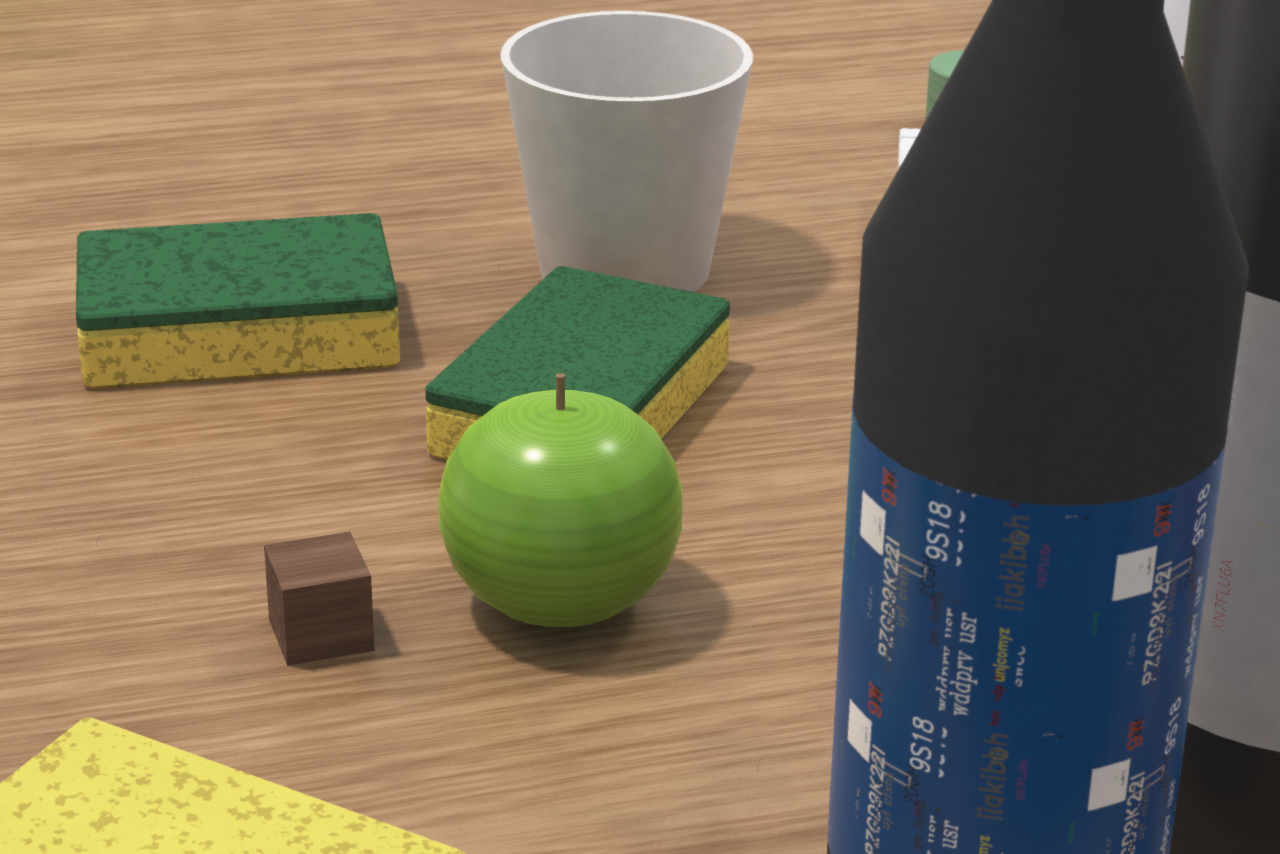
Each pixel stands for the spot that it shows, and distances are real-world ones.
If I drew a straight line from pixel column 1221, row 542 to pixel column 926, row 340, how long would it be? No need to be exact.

approx 0.14 metres

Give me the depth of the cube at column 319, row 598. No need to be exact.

Approximately 0.71 metres.

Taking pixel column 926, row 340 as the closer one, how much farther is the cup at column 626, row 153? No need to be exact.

Around 0.38 metres, I think.

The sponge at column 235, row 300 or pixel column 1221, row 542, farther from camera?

The sponge at column 235, row 300 is the more distant one.

